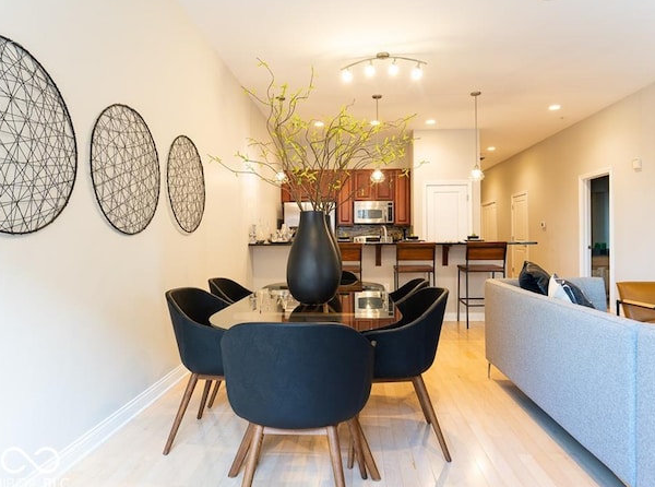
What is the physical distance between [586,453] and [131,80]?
10.9 feet

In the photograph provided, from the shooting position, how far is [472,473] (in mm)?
1788

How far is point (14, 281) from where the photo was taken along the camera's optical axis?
157 centimetres

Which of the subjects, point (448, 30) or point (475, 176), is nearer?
point (448, 30)

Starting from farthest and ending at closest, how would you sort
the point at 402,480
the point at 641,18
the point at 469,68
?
the point at 469,68 → the point at 641,18 → the point at 402,480

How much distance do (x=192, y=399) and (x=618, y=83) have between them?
5.55 metres

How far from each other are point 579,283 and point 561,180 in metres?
4.32

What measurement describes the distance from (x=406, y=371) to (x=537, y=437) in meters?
0.91

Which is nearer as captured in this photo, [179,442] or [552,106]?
[179,442]

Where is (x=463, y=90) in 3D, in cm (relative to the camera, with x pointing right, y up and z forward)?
(164, 185, 474)

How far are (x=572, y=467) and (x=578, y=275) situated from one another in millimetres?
5024

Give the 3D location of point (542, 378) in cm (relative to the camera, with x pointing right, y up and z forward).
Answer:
(118, -74, 215)

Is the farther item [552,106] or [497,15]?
[552,106]

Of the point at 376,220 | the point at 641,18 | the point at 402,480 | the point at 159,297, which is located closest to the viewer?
the point at 402,480

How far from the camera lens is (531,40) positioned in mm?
3590

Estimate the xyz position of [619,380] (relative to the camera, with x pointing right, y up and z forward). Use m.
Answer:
(1.14, -0.54, 1.53)

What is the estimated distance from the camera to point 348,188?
7.24m

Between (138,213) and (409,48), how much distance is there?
2.89 m

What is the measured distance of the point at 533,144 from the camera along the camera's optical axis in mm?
7620

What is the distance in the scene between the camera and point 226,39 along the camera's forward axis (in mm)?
3522

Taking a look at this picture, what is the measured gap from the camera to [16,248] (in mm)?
1578

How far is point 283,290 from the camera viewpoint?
2.69m

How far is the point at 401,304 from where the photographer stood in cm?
247
